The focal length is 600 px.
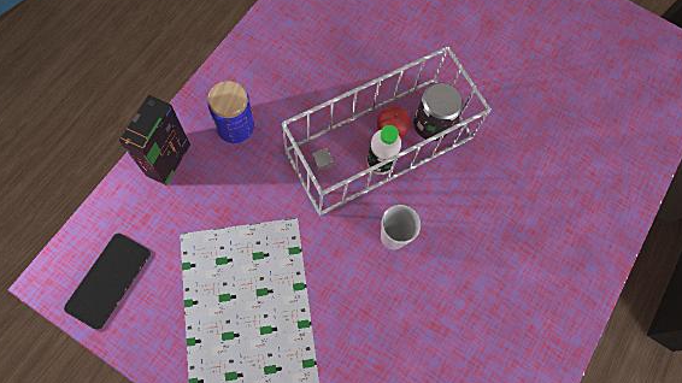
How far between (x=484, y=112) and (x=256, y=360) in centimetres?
57.5

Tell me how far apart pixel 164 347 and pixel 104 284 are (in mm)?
149

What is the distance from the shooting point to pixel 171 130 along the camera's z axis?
1.017 m

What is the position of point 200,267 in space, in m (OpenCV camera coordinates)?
(-0.245, 0.132, 1.067)

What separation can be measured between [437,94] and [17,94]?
5.310ft

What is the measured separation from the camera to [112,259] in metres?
1.055

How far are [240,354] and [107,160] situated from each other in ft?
3.943

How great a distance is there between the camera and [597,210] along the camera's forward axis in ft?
3.735

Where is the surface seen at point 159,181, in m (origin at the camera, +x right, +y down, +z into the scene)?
(-0.329, -0.020, 1.097)

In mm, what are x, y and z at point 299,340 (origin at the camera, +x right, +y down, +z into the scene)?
(-70, 250, 1039)

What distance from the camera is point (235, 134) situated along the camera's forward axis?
3.588 ft

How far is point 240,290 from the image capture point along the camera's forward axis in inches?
41.68

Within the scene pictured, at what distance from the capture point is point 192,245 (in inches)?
42.44

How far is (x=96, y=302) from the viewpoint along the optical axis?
1.032 m

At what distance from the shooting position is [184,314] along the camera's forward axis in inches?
41.02

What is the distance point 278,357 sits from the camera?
3.378 feet
